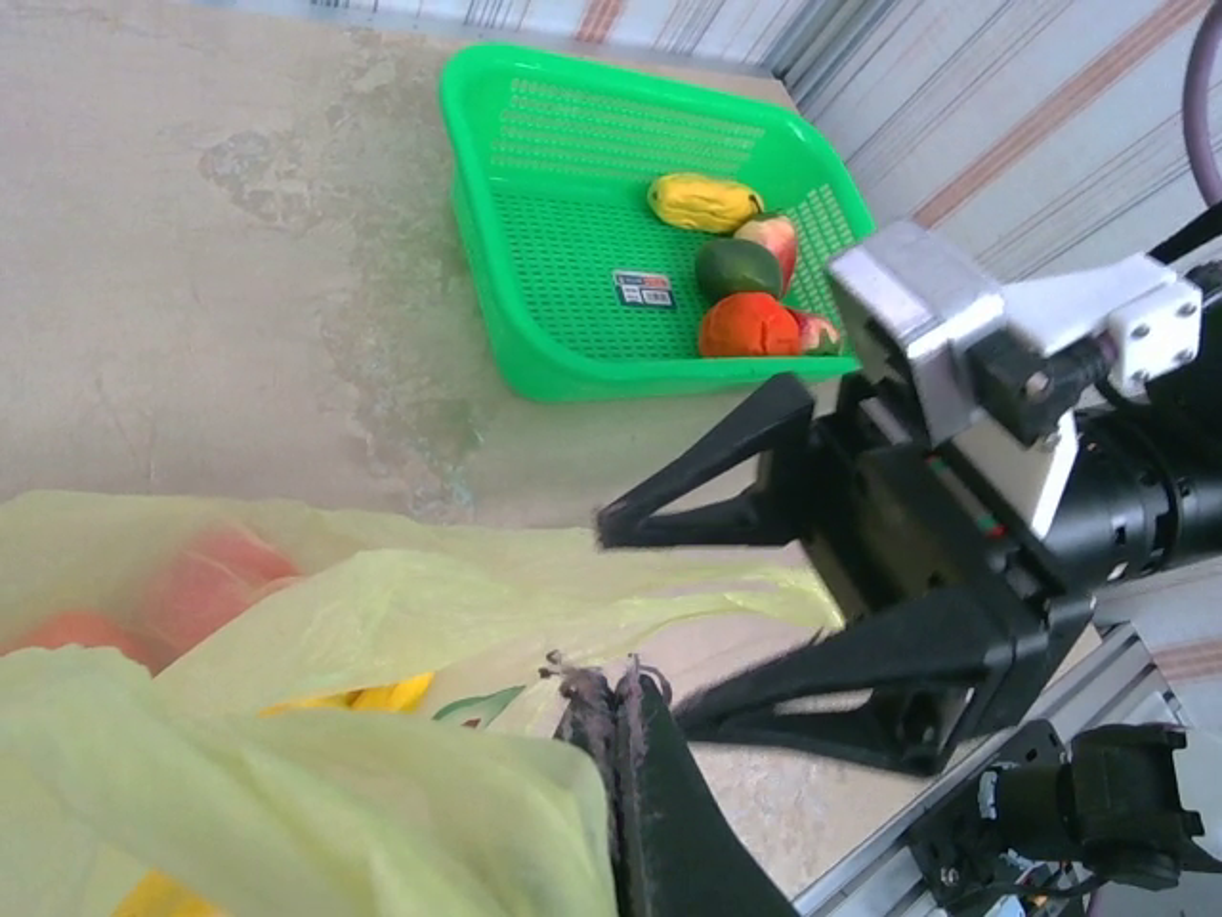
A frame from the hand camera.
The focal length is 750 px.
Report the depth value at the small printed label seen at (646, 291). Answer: 60.7 cm
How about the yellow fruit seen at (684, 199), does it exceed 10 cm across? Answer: nope
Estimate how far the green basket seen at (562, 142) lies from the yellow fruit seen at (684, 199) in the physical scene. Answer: 11.5 cm
